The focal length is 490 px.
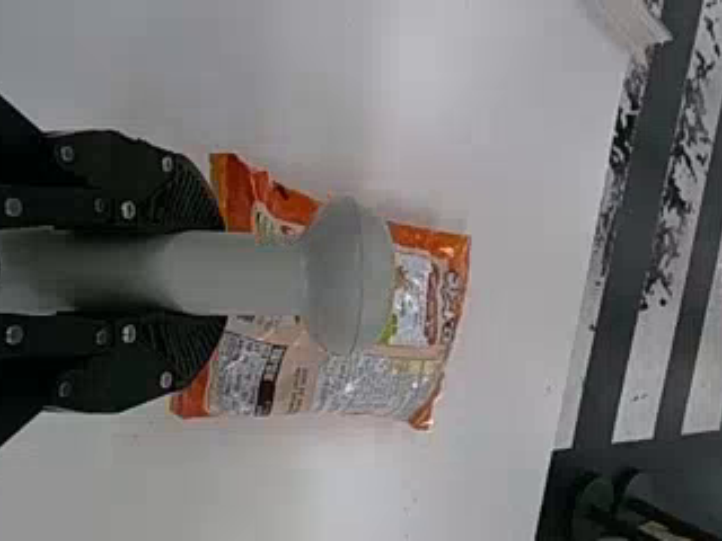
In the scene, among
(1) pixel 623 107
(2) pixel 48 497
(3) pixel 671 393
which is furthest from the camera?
(3) pixel 671 393

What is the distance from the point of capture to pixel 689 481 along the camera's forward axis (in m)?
2.72

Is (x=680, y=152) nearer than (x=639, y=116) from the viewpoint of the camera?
No

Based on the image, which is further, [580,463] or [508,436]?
[580,463]

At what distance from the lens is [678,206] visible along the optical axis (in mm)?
2226

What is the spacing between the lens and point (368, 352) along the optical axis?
325 millimetres

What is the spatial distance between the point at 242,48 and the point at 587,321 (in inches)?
75.34

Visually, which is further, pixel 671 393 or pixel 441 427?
pixel 671 393

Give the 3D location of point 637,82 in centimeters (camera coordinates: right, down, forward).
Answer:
(110.8, -75.7, 190.6)

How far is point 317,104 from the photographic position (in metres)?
0.36

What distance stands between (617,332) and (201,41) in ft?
7.10

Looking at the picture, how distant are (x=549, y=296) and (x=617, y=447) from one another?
2.07 m

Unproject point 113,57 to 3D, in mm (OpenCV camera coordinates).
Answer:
(-142, -123, 286)

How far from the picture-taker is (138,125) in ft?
0.97

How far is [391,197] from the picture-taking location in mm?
405

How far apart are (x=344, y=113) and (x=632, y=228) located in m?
2.02

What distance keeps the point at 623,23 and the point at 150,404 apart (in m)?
0.59

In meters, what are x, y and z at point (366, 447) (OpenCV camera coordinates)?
(0.005, 0.152, 0.421)

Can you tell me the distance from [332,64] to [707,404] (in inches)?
127.27

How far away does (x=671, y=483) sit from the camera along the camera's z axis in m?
2.58

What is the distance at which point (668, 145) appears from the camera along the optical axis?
2.11 metres

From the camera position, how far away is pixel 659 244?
2173mm

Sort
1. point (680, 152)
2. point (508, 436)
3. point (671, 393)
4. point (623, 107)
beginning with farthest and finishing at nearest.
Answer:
point (671, 393) → point (680, 152) → point (623, 107) → point (508, 436)
